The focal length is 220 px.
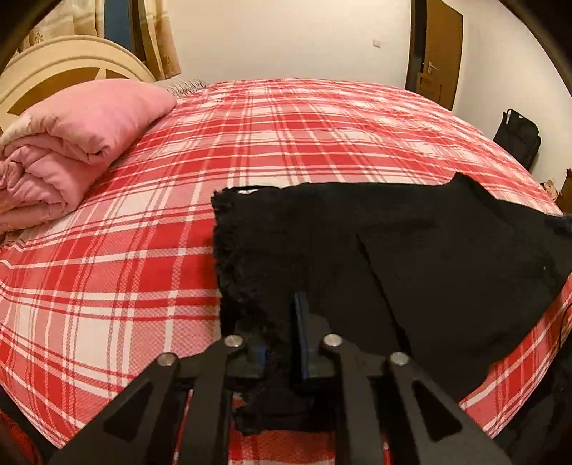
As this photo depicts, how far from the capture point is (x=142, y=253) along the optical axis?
16.8cm

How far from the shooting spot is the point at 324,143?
1.012 feet

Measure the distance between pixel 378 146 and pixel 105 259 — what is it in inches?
16.09

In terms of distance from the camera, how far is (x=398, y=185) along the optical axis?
204 millimetres

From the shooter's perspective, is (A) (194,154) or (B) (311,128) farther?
(B) (311,128)

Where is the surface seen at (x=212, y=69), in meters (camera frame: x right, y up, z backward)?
(-0.617, 1.603, -1.464)

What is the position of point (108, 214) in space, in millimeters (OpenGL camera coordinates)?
(-209, 35, -206)

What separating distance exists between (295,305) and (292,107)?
511mm

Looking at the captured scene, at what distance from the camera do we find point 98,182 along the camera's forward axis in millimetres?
266

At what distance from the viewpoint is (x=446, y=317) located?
10.7 cm

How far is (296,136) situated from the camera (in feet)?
1.083

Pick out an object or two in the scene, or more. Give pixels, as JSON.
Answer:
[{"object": "black bag", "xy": [518, 140]}, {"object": "cream headboard", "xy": [72, 61]}, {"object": "brown door", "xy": [440, 50]}, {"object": "folded pink duvet", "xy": [64, 143]}]

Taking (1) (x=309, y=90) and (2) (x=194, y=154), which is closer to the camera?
(2) (x=194, y=154)

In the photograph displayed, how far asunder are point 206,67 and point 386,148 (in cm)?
202.8

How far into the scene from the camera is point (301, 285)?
0.388ft

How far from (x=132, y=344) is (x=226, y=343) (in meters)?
0.101

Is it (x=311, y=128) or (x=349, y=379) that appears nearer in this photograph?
(x=349, y=379)

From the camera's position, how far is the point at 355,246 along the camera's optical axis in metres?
0.144
